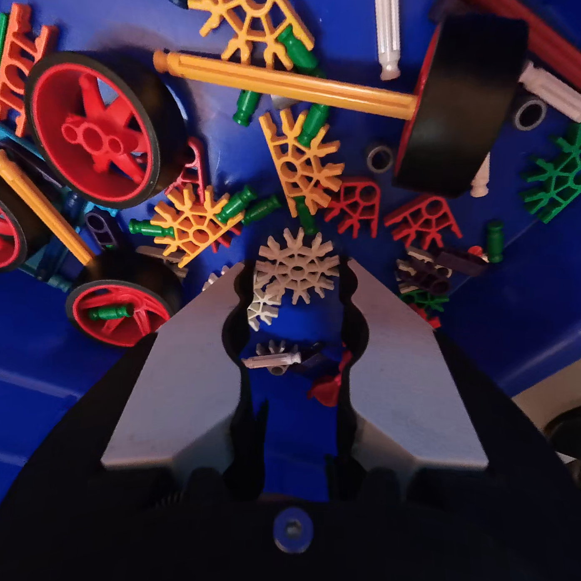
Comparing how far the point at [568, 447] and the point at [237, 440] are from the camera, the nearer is the point at [237, 440].
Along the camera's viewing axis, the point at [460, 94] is 0.08 m out.
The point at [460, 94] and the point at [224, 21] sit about 0.07 m from each other.
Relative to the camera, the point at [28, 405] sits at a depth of 0.13 m.
